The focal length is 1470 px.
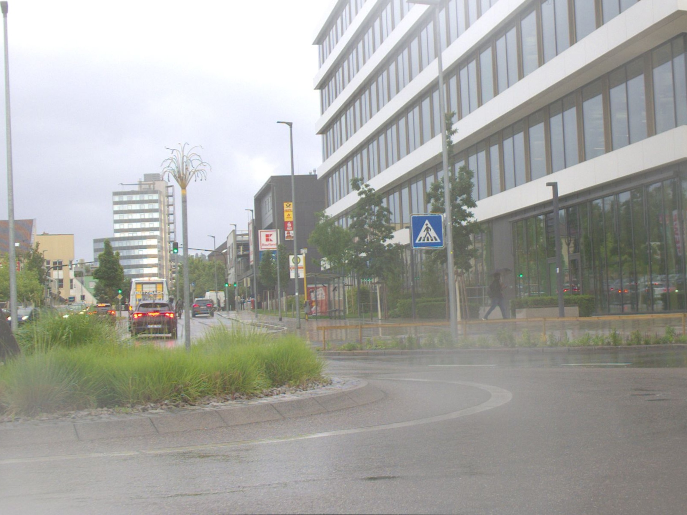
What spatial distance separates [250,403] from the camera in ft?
50.3

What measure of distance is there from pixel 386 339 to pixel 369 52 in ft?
22.0

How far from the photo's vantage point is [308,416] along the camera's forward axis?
1510 centimetres

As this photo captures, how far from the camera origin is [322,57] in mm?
34029

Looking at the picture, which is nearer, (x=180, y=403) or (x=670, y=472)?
(x=670, y=472)

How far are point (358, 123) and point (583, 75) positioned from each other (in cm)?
2473

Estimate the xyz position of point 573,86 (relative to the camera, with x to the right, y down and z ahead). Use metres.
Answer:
(9.33, -6.90, 59.70)

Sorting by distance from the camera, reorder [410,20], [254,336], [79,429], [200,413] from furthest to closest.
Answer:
[410,20], [254,336], [200,413], [79,429]

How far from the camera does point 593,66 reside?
5582 cm

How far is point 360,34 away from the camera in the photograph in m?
34.2

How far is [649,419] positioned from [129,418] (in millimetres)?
5067

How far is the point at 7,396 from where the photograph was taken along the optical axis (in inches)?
571

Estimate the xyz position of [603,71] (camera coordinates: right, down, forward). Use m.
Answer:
(9.92, -7.08, 56.24)

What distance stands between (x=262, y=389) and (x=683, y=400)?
4.76 meters

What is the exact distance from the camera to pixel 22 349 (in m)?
17.8

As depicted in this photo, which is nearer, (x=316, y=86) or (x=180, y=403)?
(x=180, y=403)

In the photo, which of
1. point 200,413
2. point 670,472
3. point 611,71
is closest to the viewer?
point 670,472

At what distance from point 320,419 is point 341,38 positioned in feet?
67.3

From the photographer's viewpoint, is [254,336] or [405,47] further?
[405,47]

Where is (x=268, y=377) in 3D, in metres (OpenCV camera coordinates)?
(-0.82, 1.29, 15.95)

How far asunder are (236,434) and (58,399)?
6.12 feet

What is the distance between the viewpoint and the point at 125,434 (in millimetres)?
13782

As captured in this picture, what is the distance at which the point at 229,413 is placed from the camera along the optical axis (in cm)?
1454
